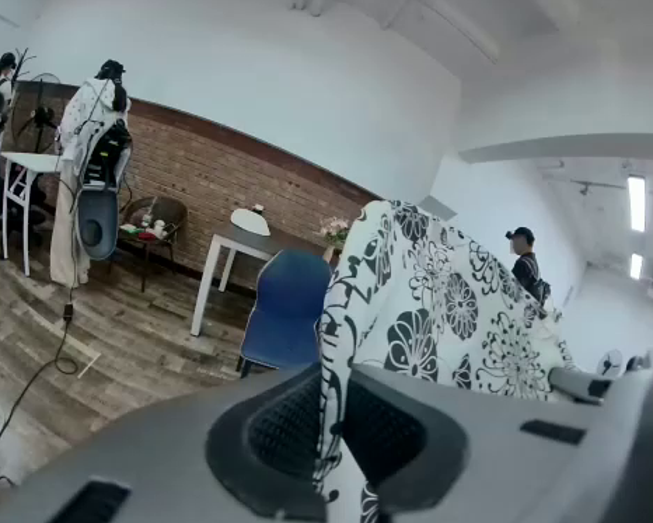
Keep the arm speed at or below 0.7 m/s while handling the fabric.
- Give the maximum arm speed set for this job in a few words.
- 0.7 m/s
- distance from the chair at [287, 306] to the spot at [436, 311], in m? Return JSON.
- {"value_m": 1.12}
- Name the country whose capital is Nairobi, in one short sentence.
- Nairobi is the capital of Kenya.
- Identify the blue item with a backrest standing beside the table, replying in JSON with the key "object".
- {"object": "chair"}
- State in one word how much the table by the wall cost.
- Unknown
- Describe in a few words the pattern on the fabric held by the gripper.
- Black floral print on white
